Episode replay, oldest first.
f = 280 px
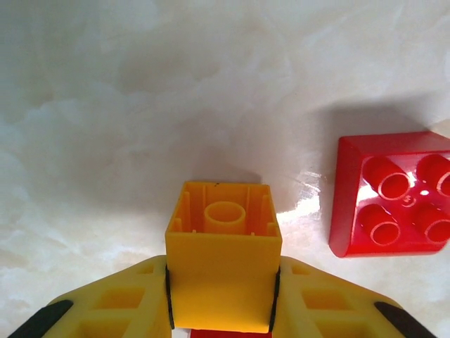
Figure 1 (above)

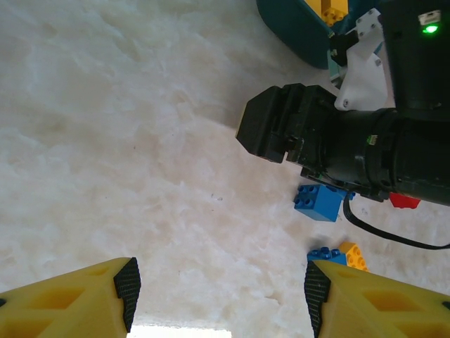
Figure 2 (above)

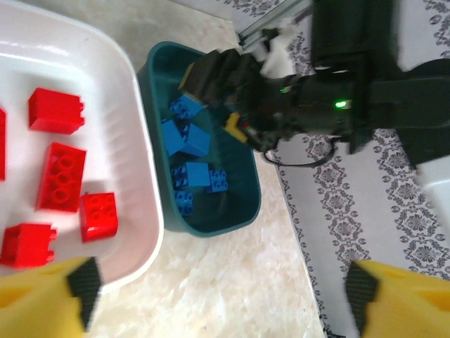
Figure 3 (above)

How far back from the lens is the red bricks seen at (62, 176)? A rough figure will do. 259 millimetres
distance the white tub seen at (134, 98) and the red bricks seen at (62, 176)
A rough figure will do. 105 millimetres
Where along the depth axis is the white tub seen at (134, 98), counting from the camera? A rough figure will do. 292 millimetres
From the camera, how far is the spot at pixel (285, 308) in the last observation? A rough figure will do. 497 millimetres
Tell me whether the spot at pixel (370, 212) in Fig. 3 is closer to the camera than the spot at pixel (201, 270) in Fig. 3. No
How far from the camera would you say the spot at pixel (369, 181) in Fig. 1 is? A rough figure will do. 82 millimetres
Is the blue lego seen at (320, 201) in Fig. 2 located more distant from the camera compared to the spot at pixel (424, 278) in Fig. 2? No
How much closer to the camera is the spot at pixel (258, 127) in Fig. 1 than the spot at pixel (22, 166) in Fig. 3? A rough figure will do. 158 millimetres
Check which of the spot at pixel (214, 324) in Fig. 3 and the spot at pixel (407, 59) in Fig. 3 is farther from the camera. The spot at pixel (407, 59) in Fig. 3
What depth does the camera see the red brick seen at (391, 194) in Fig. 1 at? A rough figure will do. 81 millimetres
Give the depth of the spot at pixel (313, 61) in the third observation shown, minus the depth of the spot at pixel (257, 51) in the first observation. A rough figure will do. 154 millimetres
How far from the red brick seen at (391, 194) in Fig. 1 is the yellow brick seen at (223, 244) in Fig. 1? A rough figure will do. 51 millimetres
